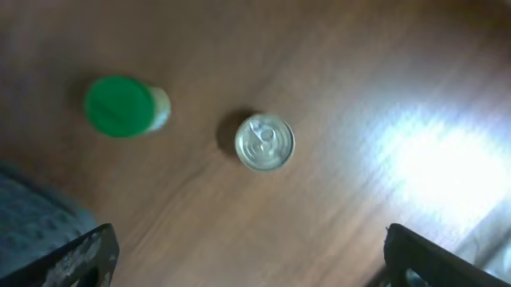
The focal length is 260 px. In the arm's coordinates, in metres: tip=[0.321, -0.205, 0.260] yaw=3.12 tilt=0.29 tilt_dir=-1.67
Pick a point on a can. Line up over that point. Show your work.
Can: at (265, 136)
Going straight down, the gripper lands at: (250, 142)
Gap right in the picture ~ 0.020 m
Gap up in the picture ~ 0.008 m
Picture right, in the arm's axes = (cos(yaw), sin(yaw)) = (cos(3.12), sin(3.12)) = (-1.000, 0.022)
Picture up, in the arm's axes = (-sin(yaw), cos(yaw)) = (-0.022, -1.000)
Move = gap right * picture right + gap up * picture up = 0.020 * (-1.000, 0.022) + 0.008 * (-0.022, -1.000) = (-0.020, -0.008) m
Goal = tip + move = (0.321, -0.205) + (-0.020, -0.008) = (0.301, -0.213) m
Distance to move = sqrt((-0.020)**2 + (-0.008)**2) = 0.022 m
Lined up already (within 0.02 m)? 0.022 >= 0.02, so no
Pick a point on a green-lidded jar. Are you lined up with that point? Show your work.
Green-lidded jar: at (126, 104)
Going straight down, the gripper lands at: (250, 142)
Gap right in the picture ~ -0.132 m
Gap up in the picture ~ 0.048 m
Picture right, in the arm's axes = (cos(yaw), sin(yaw)) = (cos(3.12), sin(3.12)) = (-1.000, 0.022)
Picture up, in the arm's axes = (-sin(yaw), cos(yaw)) = (-0.022, -1.000)
Move = gap right * picture right + gap up * picture up = -0.132 * (-1.000, 0.022) + 0.048 * (-0.022, -1.000) = (0.131, -0.051) m
Goal = tip + move = (0.321, -0.205) + (0.131, -0.051) = (0.452, -0.256) m
Distance to move = sqrt(0.131**2 + (-0.051)**2) = 0.141 m
Lined up (within 0.02 m)? 0.141 >= 0.02, so no
